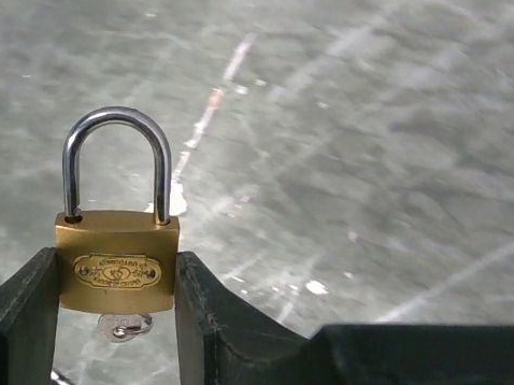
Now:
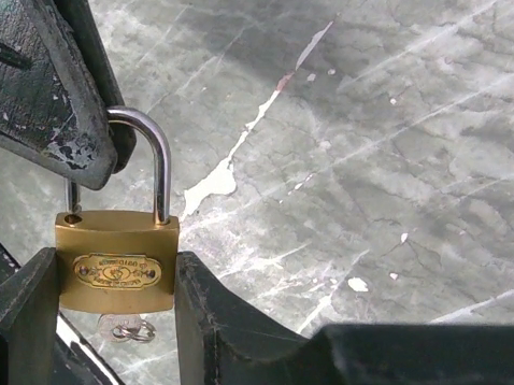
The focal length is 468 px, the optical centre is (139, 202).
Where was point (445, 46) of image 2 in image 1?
[363, 46]
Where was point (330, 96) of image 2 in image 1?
[263, 106]
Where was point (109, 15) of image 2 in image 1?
[35, 49]
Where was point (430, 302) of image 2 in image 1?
[386, 296]
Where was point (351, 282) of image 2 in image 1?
[309, 286]
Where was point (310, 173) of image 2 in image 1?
[255, 185]
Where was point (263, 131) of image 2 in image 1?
[204, 149]
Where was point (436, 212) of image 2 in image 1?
[378, 208]
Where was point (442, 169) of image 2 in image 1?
[378, 166]
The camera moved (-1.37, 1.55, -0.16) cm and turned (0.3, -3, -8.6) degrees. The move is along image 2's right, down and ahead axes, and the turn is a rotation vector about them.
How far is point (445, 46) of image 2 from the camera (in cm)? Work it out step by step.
In image 1: (363, 46)
Lens distortion: small
With the camera's turn undone = (363, 46) rotated by (-0.3, 3, 8.6) degrees = (415, 82)
Shift in y = 82 - 46 = 36 px
Pixels from centre = 82 - 202 = -120 px
Depth = (focal length × move down - pixels from centre × move ahead) / shift = (468 × 1.55 - (-120) × (-0.16)) / 36 = (725.4 - 19.2) / 36 = 706.2 / 36 = 19.6 cm
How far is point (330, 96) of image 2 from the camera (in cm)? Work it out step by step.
In image 1: (263, 106)
Lens distortion: small
With the camera's turn undone = (263, 106) rotated by (-0.3, 3, 8.6) degrees = (302, 129)
Shift in y = 129 - 96 = 33 px
Pixels from centre = 129 - 202 = -73 px
Depth = (focal length × move down - pixels from centre × move ahead) / shift = (468 × 1.55 - (-73) × (-0.16)) / 33 = (725.4 - 11.68) / 33 = 713.72 / 33 = 21.6 cm
